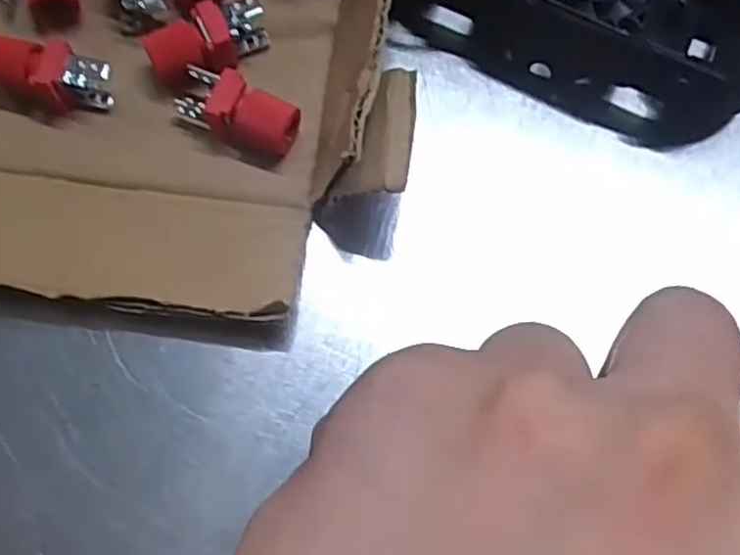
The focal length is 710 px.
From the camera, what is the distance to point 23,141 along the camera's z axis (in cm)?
19.6

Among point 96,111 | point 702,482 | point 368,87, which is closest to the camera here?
point 702,482

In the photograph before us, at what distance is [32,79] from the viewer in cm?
19.1

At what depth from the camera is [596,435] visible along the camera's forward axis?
0.098m

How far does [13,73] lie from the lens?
0.189 meters

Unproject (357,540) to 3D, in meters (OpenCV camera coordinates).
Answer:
(-0.002, 0.038, 0.102)

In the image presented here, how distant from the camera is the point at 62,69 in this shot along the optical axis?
190 mm

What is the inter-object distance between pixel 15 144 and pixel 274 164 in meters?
0.071

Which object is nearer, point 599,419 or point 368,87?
point 599,419

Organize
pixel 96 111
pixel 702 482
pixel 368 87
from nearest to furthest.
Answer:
pixel 702 482 < pixel 368 87 < pixel 96 111

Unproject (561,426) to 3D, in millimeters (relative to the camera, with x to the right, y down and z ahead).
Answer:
(27, 21, 100)

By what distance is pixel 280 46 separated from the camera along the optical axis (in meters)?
0.207

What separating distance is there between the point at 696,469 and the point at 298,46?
0.159 meters

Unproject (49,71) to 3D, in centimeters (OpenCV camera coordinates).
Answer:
(-8.5, -5.4, 18.9)

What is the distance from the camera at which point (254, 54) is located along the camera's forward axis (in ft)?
0.676

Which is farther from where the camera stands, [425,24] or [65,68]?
[425,24]

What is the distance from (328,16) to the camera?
0.211 meters

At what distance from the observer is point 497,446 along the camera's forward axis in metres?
0.102

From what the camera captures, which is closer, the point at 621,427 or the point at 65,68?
the point at 621,427

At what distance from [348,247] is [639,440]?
114 mm

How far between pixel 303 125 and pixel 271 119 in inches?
0.58
